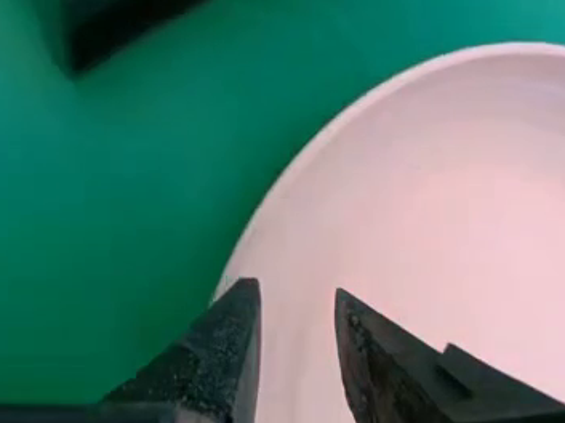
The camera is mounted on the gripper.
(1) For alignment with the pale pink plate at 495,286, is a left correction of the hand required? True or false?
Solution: False
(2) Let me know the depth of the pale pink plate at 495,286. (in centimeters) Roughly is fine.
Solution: 14 cm
